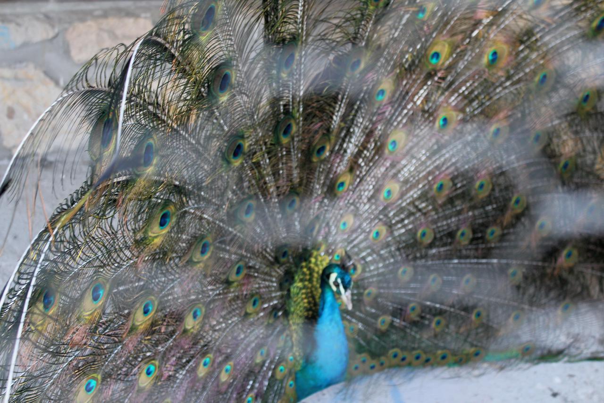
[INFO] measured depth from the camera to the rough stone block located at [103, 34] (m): 2.60
